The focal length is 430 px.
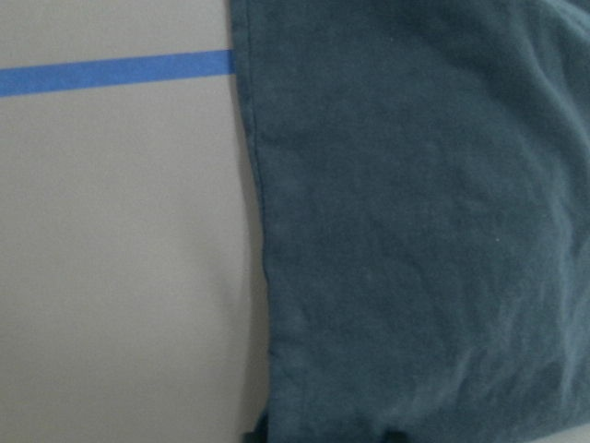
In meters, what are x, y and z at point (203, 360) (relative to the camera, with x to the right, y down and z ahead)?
(-0.034, 0.050, 0.158)

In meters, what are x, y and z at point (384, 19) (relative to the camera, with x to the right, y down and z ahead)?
(0.041, -0.093, 0.195)

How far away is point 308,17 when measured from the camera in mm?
186

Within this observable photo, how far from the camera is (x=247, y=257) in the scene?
16.7 centimetres

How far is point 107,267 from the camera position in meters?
0.153

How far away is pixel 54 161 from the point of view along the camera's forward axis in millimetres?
152

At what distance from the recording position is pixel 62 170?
15.2cm

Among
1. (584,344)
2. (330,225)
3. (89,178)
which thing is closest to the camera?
(89,178)

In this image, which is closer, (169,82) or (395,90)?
(169,82)

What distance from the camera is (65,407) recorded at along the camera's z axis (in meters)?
0.146

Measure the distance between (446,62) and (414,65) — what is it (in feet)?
0.055

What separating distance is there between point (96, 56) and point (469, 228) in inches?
6.58

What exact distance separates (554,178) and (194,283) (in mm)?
175

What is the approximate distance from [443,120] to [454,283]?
0.243ft

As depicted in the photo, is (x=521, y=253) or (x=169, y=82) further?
(x=521, y=253)

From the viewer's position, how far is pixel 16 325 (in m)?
0.144

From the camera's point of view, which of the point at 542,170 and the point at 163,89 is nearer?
the point at 163,89

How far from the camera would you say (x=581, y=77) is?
0.218 m

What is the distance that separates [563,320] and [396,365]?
3.50 inches

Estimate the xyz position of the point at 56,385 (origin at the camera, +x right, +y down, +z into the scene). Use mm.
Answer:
(-81, 55, 146)

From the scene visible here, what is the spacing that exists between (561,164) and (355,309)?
129 mm

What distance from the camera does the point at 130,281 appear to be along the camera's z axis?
0.507 ft

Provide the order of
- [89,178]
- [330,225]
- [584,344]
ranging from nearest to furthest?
[89,178], [330,225], [584,344]
